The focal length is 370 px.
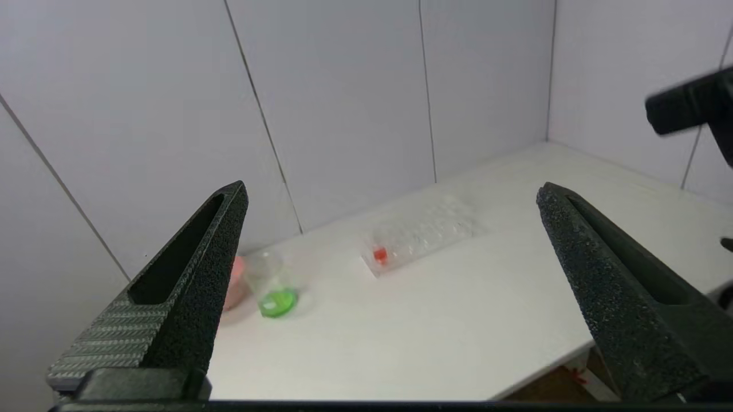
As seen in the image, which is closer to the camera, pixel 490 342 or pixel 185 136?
pixel 490 342

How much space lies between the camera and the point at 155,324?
70 mm

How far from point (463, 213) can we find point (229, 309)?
56.7 centimetres

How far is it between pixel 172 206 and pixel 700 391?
87.5 centimetres

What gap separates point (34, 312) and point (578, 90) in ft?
4.569

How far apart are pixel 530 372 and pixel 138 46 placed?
840mm

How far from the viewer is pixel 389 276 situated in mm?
760

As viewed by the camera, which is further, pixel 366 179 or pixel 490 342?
pixel 366 179

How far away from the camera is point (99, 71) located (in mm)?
640

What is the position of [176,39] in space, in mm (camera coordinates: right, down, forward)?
(-336, -295, 660)

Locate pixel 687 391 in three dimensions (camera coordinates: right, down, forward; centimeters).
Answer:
(5.6, 3.2, 6.3)

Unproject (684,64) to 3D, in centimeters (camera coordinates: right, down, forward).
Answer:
(63.7, -27.5, 72.4)

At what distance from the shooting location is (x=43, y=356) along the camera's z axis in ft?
2.815

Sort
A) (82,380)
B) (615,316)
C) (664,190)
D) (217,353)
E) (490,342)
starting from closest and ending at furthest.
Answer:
1. (82,380)
2. (615,316)
3. (490,342)
4. (217,353)
5. (664,190)

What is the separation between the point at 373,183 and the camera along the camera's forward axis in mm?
968

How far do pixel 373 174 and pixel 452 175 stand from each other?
0.242 meters

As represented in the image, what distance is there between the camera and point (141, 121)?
701mm

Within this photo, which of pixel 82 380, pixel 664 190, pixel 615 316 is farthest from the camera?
pixel 664 190

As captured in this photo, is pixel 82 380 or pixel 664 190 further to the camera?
pixel 664 190

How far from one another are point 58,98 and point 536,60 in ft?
3.498

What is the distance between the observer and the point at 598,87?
2.960 feet

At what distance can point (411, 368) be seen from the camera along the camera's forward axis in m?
0.588

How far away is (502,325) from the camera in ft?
2.035
